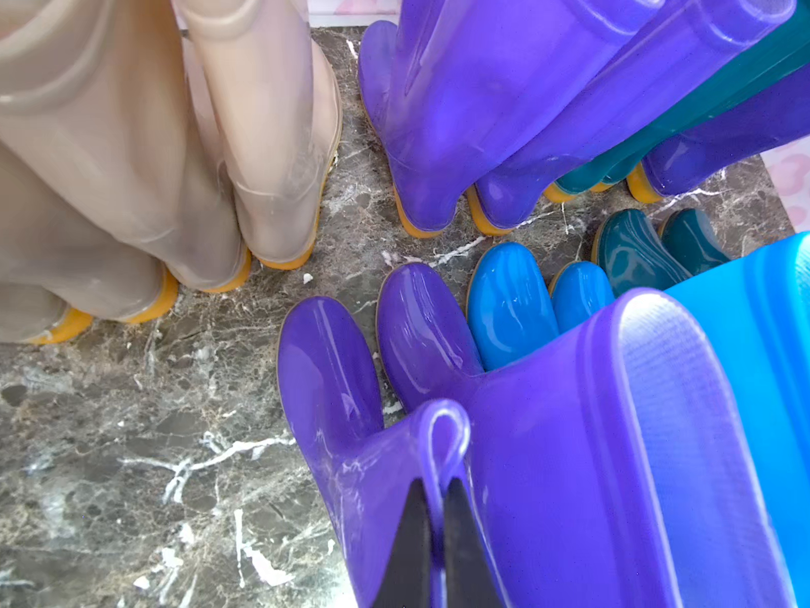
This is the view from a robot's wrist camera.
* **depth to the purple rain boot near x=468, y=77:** 0.202 m
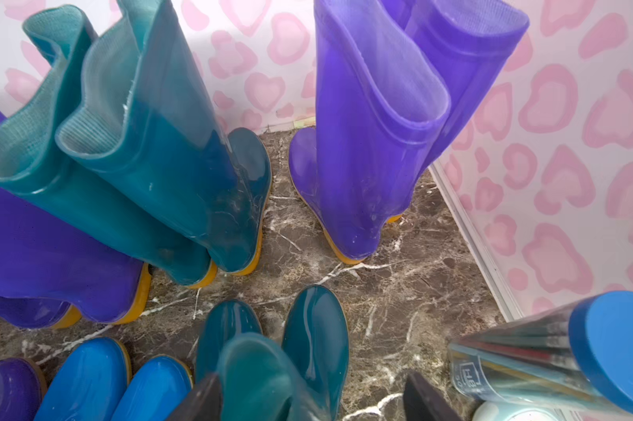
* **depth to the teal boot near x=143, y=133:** 0.158 m
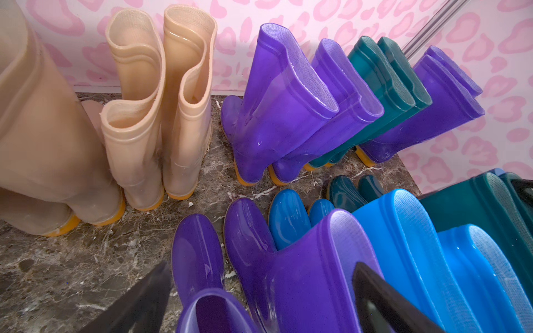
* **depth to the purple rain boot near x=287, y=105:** 0.244 m
